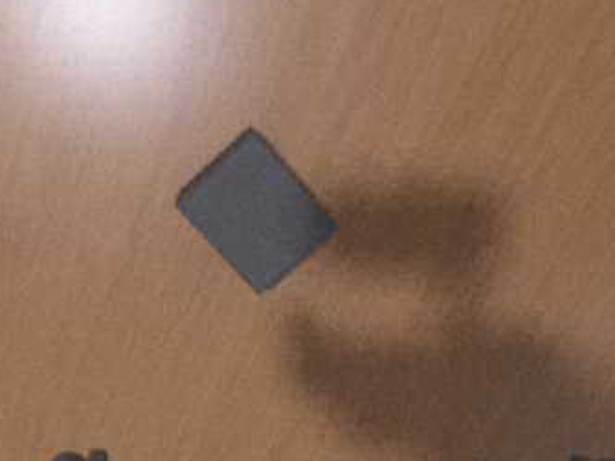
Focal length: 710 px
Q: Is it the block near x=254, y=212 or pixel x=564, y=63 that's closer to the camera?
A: Should be the block near x=254, y=212.
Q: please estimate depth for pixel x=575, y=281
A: Maybe 39.7 centimetres.
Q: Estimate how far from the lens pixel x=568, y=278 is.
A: 39.6 centimetres or so.
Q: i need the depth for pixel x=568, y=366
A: I'd estimate 40.7 centimetres.
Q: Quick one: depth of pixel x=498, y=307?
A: That's 39.5 centimetres.
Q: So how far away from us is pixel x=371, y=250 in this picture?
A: 37.9 centimetres or so.
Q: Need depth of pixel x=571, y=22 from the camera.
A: Roughly 36.9 centimetres from the viewpoint.
